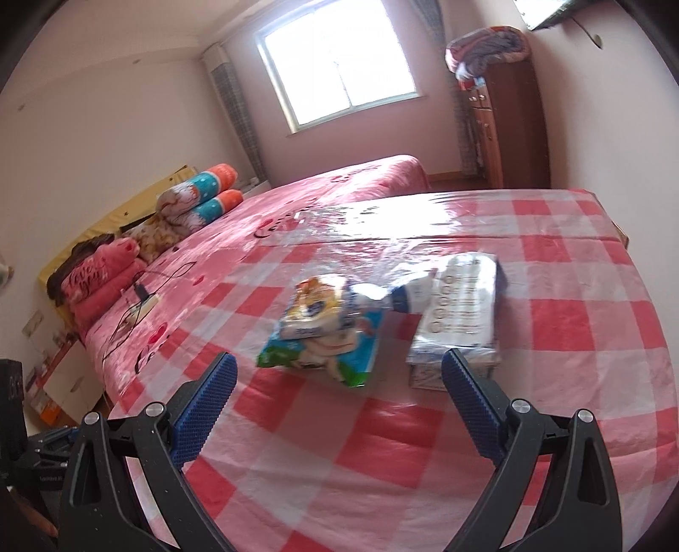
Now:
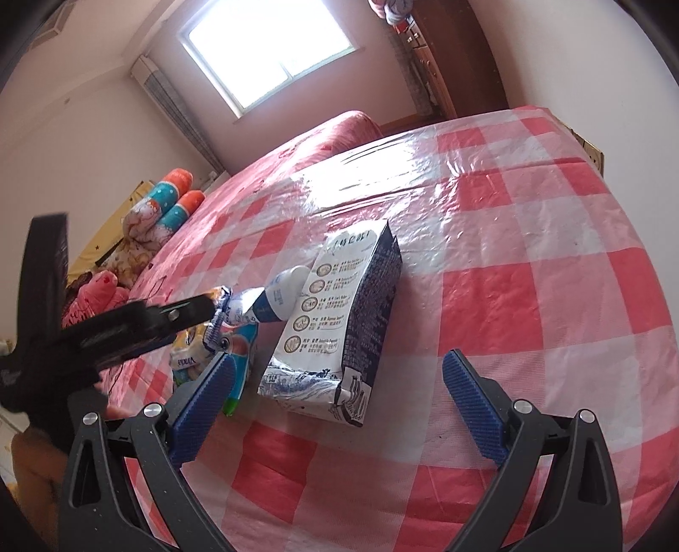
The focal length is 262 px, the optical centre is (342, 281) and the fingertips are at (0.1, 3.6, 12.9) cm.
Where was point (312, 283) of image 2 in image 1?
[441, 287]
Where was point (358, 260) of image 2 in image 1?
[477, 277]
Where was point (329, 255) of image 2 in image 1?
[450, 270]
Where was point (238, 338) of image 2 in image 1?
[366, 320]
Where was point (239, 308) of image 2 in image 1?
[366, 295]
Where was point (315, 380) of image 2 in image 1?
[469, 349]
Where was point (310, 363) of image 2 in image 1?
[459, 340]
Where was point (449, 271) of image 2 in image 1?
[533, 298]
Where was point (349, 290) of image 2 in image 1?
[479, 295]
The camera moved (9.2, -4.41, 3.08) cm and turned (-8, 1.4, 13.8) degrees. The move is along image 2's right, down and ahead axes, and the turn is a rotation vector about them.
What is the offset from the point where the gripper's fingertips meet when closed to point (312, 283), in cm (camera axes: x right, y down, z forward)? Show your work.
Same point in image 1: (441, 287)
Lens distortion: small
Corrected for the turn = (441, 287) rotated by (8, -1.4, -13.8) degrees = (429, 228)
Parallax in x = 429 - 312 = 117 px
Pixels from centre = 429 - 342 = 87 px
Depth = (focal length × move right - pixels from centre × move ahead) / parallax = (262 × 9.2 - 87 × 3.08) / 117 = (2410.4 - 267.96) / 117 = 2142.44 / 117 = 18.3 cm
Right of the camera = (x - centre x) × depth / focal length = (312 - 342) × 18.3 / 262 = -2.1 cm
Down from the camera = (y - centre y) × depth / focal length = (283 - 281) × 18.3 / 262 = 0.1 cm
Offset = (right, down, depth) - fingertips = (-2.1, 0.1, 18.3) - (0.1, 3.6, 12.9) = (-2.2, -3.5, 5.4) cm
Is that point where the fingertips would close? no
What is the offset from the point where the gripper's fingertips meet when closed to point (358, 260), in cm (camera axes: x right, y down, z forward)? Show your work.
Same point in image 1: (477, 277)
Lens distortion: too large to triangulate
Depth ≈ 16.3 cm
Right of the camera = (x - centre x) × depth / focal length = (358 - 342) × 16.3 / 262 = 1.0 cm
Down from the camera = (y - centre y) × depth / focal length = (260 - 281) × 16.3 / 262 = -1.3 cm
Offset = (right, down, depth) - fingertips = (1.0, -1.3, 16.3) - (0.1, 3.6, 12.9) = (0.9, -4.9, 3.4) cm
Is that point where the fingertips would close? no
